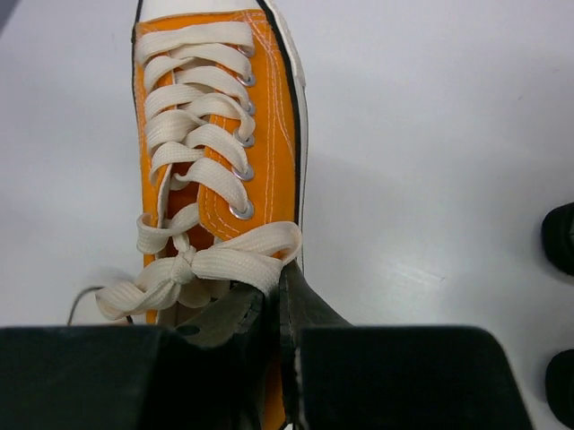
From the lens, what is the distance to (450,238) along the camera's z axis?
1.228 ft

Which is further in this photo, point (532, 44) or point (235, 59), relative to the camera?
point (532, 44)

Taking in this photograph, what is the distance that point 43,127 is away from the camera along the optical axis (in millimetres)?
434

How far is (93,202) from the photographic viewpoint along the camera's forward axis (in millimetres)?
413

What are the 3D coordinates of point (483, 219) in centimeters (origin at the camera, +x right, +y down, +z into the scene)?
(20.8, 0.2, 37.5)

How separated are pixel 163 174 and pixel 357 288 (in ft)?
0.919

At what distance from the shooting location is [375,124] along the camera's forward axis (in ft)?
1.314

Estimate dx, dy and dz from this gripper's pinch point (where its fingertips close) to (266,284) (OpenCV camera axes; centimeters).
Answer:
(-0.2, 0.1, -3.9)

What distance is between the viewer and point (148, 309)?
0.418 ft

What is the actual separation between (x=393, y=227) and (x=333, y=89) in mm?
174

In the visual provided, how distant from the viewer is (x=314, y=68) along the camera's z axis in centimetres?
41.7

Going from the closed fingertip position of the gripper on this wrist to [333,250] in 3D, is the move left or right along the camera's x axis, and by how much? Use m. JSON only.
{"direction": "right", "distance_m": 0.053}

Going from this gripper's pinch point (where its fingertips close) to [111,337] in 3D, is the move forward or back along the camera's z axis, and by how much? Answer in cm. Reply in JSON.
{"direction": "back", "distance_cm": 11.6}

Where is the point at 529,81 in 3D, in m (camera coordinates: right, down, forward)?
(0.272, -0.154, 0.395)

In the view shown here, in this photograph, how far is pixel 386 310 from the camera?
368 millimetres

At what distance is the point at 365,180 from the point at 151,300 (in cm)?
30.6

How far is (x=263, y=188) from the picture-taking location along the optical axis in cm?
14.1

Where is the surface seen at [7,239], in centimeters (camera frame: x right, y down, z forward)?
(-33.3, 2.6, 41.5)

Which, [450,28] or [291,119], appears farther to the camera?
[450,28]

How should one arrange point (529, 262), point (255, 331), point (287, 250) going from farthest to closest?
point (529, 262)
point (287, 250)
point (255, 331)

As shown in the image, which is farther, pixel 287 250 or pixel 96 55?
pixel 96 55

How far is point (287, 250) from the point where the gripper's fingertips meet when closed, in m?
0.017

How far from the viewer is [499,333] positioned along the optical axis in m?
0.356

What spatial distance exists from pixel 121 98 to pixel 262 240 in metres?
0.393

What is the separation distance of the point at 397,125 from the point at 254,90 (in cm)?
28.6

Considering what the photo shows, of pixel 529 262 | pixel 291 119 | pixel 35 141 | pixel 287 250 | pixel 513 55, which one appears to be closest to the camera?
pixel 287 250

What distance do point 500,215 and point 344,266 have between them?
17.5 cm
